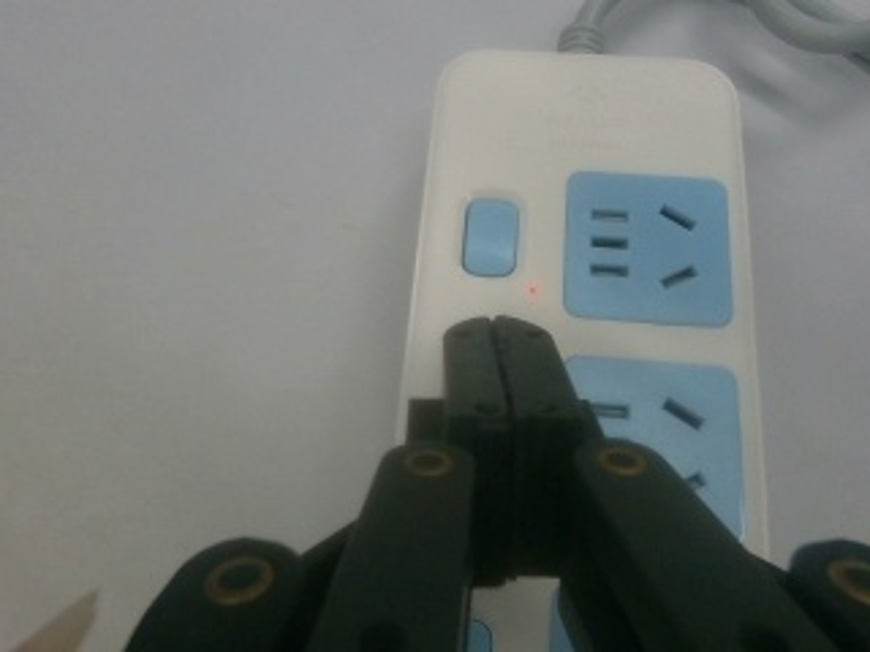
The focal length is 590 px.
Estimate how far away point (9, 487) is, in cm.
14.5
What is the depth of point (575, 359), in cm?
11.8
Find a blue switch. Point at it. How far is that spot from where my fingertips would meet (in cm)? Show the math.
Where the fingertips would meet: pixel (486, 360), depth ~ 11.2 cm
Blue switch: pixel (490, 237), depth ~ 12.7 cm
Ahead = object depth - fingertip depth = 12.7 - 11.2 = 1.5 cm
Right of the fingertips ~ 0.2 cm
Down from the fingertips ~ -2.5 cm
Total distance = sqrt(ahead**2 + right**2 + down**2) = sqrt(1.5**2 + 0.2**2 + (-2.5)**2) = 2.9 cm
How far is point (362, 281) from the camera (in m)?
0.157
